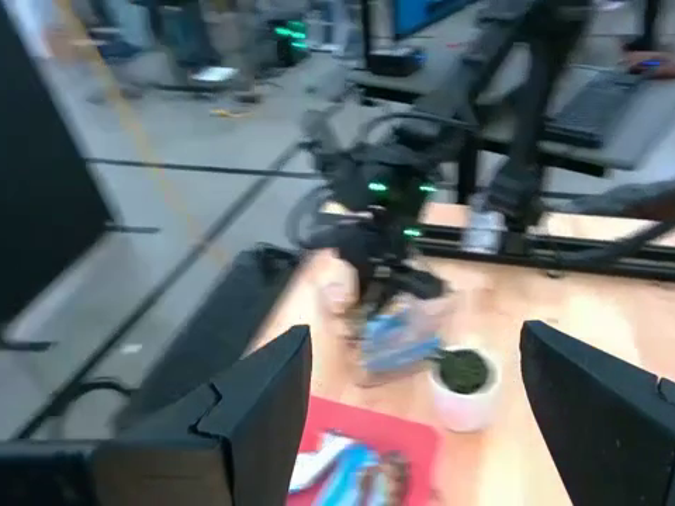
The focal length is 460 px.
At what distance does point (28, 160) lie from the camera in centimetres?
215.6

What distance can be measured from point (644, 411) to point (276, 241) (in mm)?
2443

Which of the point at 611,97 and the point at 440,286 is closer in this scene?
the point at 440,286

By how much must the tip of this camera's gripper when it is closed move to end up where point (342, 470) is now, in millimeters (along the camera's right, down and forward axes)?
(-12, 215, 380)

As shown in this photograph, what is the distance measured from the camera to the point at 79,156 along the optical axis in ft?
7.97

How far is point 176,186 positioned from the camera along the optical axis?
3.15 m

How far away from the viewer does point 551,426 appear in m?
0.09

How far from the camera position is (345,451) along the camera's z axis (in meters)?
0.51

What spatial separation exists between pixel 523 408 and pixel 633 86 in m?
1.02

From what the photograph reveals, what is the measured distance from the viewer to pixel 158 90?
4.96 meters

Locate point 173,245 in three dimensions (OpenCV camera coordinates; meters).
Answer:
(-0.890, -0.041, 2.554)

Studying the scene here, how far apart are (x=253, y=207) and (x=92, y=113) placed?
2790 mm

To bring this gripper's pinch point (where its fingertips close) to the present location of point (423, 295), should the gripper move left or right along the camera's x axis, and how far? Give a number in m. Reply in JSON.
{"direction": "right", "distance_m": 0.085}

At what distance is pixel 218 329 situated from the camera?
799 mm

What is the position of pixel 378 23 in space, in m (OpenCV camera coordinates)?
(0.111, -0.611, 1.207)

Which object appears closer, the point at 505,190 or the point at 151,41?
the point at 505,190

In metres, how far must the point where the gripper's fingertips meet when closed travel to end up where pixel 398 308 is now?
0.54

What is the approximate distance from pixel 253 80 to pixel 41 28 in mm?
2175

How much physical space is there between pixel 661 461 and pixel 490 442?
52.2 cm

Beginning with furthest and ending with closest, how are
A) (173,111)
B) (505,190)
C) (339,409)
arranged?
(173,111) → (505,190) → (339,409)

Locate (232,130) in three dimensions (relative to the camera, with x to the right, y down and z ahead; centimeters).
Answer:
(-86.4, -102.2, 386.1)

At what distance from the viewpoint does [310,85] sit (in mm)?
4602

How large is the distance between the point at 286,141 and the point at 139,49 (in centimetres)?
279.6

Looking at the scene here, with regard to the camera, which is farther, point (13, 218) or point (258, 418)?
point (13, 218)

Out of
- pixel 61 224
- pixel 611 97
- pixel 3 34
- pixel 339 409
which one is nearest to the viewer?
pixel 339 409

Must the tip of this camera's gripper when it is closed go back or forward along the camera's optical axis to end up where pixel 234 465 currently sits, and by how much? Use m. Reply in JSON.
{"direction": "back", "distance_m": 0.046}

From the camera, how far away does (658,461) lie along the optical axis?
0.06 m
